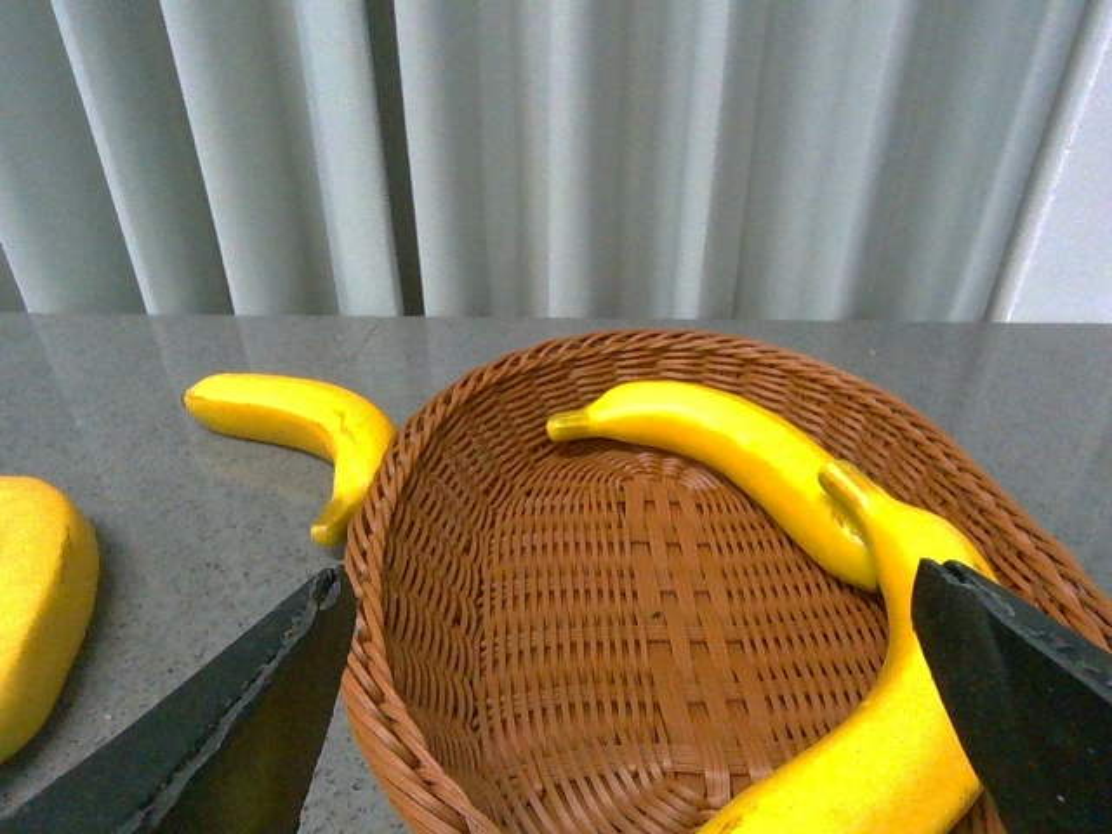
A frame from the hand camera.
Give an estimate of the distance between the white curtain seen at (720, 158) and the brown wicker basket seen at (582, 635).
Around 439 mm.

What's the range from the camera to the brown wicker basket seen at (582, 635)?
The brown wicker basket seen at (582, 635) sits about 285 mm away.

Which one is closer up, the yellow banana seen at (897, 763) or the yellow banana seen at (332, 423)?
Pretty sure it's the yellow banana seen at (897, 763).

